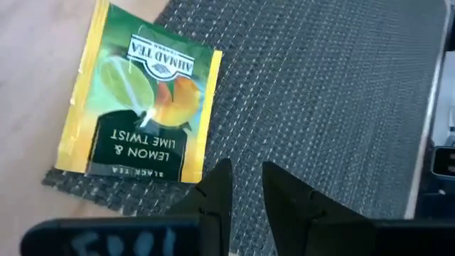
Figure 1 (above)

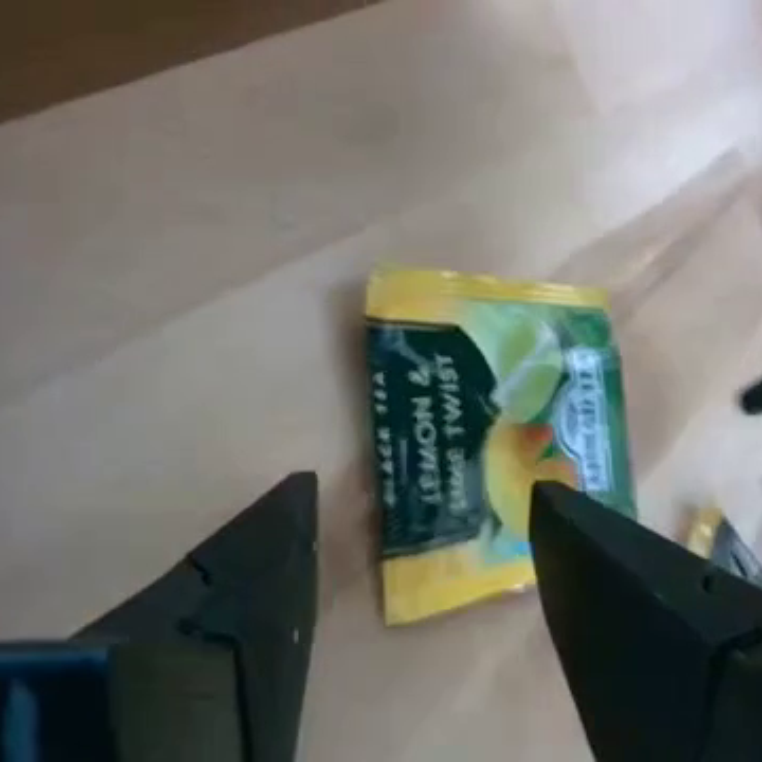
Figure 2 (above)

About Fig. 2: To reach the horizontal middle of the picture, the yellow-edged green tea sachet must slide left.
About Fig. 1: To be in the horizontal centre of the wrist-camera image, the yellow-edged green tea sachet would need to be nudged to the right.
